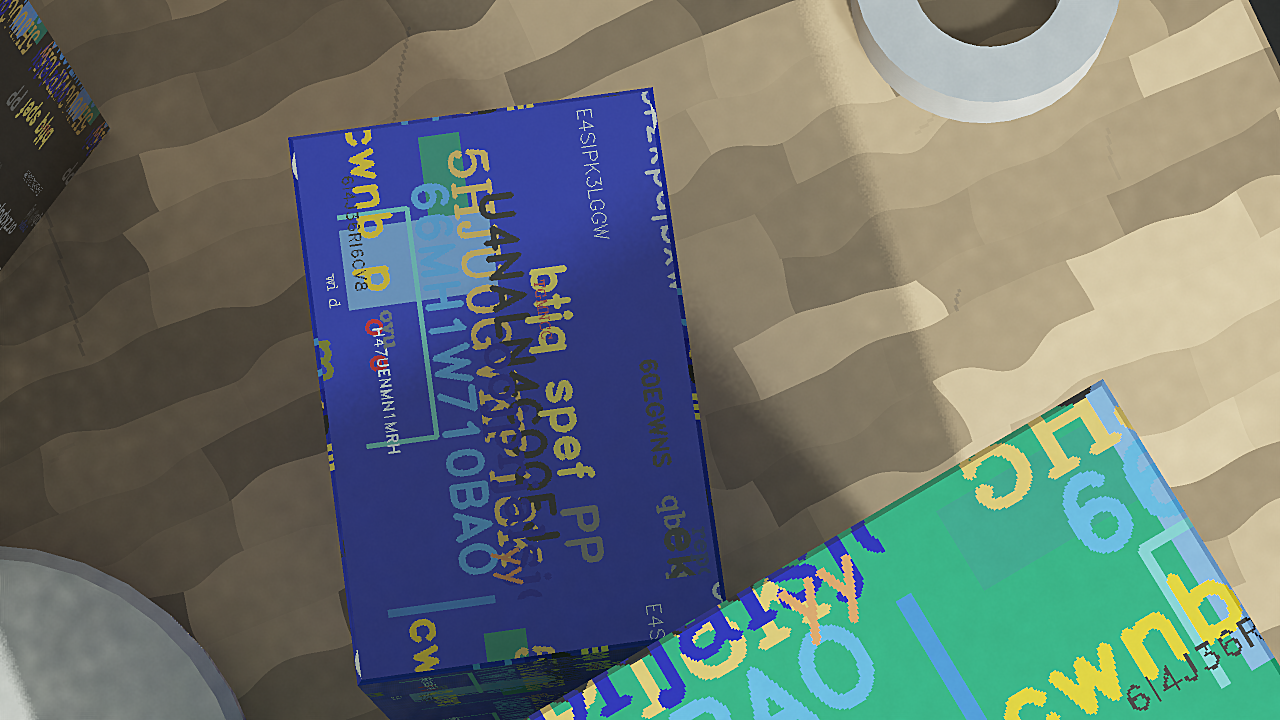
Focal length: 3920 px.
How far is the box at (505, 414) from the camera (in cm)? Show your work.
Actual span ≈ 6.0 cm
Endpoints: (326, 439), (695, 388)
Span in the image = √((695 − 326)² + (439 − 388)²) = 373 px
Distance = focal length × actual span / span in the image = 3920 × 6.0 / 373 = 63.1 cm
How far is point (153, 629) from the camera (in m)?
0.80
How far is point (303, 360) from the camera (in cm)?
81.8
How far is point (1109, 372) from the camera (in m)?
0.82
